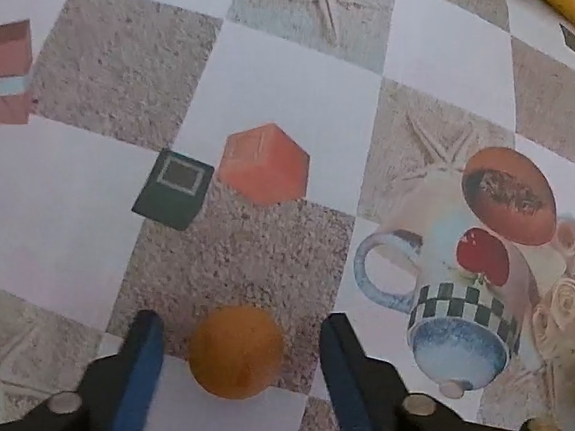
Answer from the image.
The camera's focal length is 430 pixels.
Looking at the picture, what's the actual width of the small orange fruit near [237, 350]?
26 mm
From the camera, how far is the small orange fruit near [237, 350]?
108 mm
